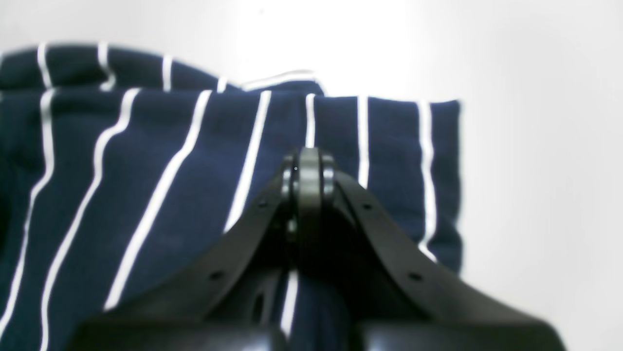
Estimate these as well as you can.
How far off is pixel (451,86) from whoever took this picture? [cm] Roughly is fine.
Answer:
16
Give me the range from the camera to pixel (224,116). [cm] Roughly is fine.
Answer:
15
How far from the camera would you say pixel (160,221) is? [cm] Roughly is fine.
Answer:
13
How far back from the lens is the T-shirt at (160,185)? [cm] Roughly is fine.
Answer:
14
closer one? pixel (178,29) / pixel (294,143)
Answer:
pixel (294,143)
